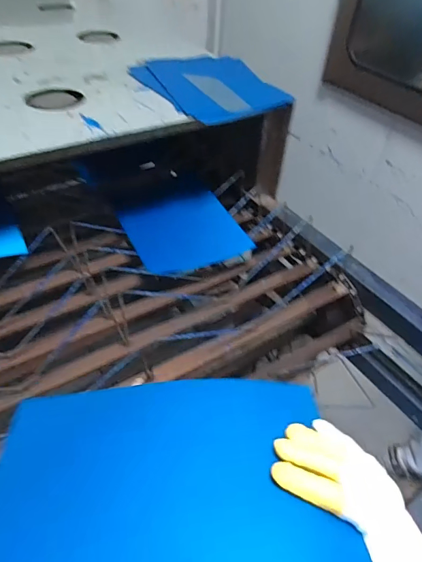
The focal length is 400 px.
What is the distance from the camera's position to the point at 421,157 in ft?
4.77

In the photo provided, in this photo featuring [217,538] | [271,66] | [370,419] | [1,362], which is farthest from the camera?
[271,66]

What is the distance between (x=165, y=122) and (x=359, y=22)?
1.37 meters

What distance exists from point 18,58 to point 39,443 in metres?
0.89

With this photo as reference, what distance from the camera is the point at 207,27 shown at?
2021 millimetres

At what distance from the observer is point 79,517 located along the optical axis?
1.231ft

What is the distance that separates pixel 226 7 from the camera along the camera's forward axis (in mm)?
1981

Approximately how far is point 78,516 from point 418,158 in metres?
1.55

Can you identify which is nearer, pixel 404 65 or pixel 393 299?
pixel 393 299

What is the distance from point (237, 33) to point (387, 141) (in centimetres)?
101.8

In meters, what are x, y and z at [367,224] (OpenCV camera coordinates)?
(0.688, -0.250, 1.776)

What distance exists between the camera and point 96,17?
1.78m

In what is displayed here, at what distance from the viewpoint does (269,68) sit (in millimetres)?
2032

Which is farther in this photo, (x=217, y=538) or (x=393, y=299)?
(x=393, y=299)

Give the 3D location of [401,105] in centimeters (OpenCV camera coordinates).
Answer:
(67.2, -62.1, 142.4)

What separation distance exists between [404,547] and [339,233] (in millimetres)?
1737

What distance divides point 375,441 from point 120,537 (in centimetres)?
143.1

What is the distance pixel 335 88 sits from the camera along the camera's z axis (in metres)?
1.62

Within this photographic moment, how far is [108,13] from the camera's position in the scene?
5.934ft

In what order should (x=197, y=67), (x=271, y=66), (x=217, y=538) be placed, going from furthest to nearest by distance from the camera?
(x=271, y=66) > (x=197, y=67) > (x=217, y=538)

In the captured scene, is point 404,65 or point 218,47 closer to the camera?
point 404,65

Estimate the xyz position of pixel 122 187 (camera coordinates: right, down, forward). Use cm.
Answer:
(-21.5, -22.7, 97.7)

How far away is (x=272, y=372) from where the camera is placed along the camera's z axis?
0.71 meters
